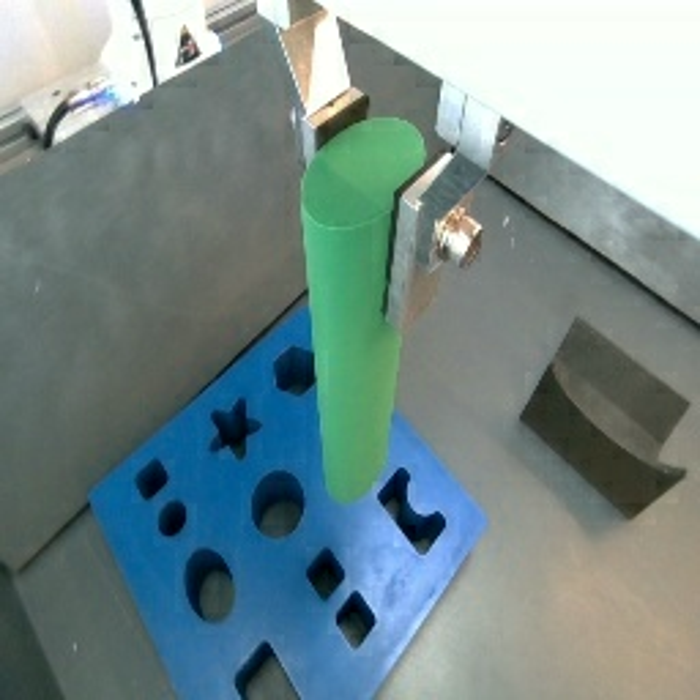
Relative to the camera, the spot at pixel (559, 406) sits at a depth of 0.395 m.
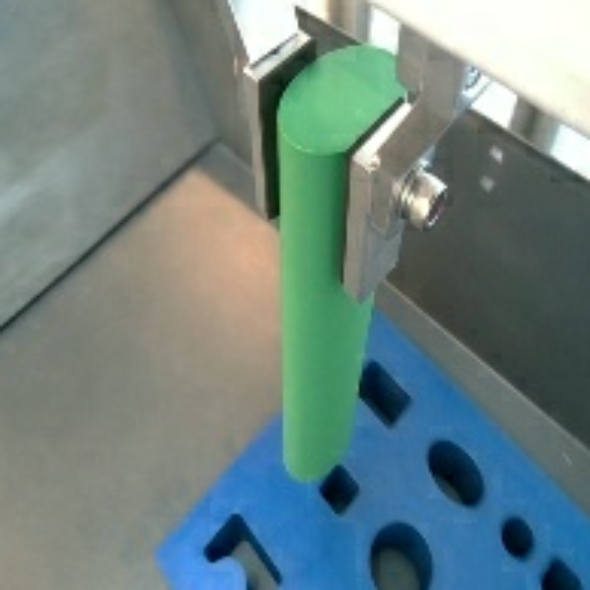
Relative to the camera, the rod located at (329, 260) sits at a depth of 0.137 m.
